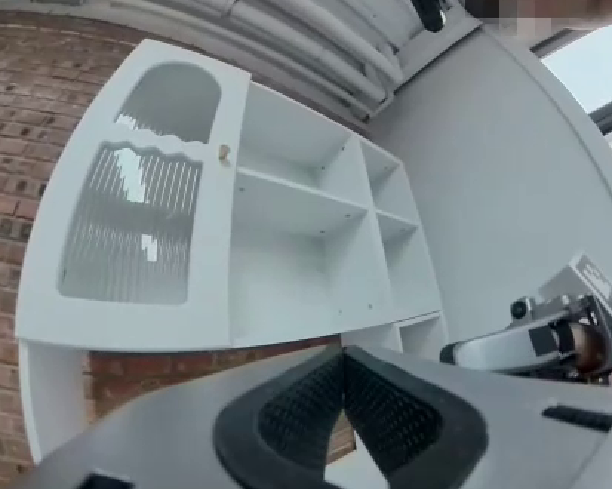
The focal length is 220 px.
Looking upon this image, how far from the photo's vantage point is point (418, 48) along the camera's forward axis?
104.9 centimetres

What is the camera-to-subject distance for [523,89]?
2.072ft

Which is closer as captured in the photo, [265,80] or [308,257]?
[308,257]

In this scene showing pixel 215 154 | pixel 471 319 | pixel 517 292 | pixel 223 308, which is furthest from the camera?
pixel 471 319

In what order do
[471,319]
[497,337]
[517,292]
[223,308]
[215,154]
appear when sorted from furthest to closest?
[471,319] > [517,292] > [215,154] > [223,308] > [497,337]

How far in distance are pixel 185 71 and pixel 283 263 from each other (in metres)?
0.590

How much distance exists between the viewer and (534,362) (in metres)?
0.098

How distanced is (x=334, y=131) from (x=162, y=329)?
2.446 ft

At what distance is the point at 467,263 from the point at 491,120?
2.425ft

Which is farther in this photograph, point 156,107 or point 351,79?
point 351,79

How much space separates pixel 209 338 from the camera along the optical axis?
29.7 centimetres

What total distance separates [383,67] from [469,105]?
521mm

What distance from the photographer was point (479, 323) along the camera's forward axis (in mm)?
773

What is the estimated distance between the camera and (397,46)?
1155 millimetres

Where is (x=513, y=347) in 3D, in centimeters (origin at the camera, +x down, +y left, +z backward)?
(7.7, -14.6, -11.1)

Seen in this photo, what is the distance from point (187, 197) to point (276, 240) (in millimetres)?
373

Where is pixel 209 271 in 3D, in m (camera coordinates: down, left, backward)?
(0.041, 0.145, -0.330)

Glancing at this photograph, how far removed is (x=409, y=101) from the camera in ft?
4.049

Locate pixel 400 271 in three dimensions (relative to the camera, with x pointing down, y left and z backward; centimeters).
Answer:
(10.9, -36.7, -81.3)

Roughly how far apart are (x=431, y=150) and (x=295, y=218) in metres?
0.963

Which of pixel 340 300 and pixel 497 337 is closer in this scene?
pixel 497 337

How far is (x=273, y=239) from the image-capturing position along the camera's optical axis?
714 mm

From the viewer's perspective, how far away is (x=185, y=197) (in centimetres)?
36.7
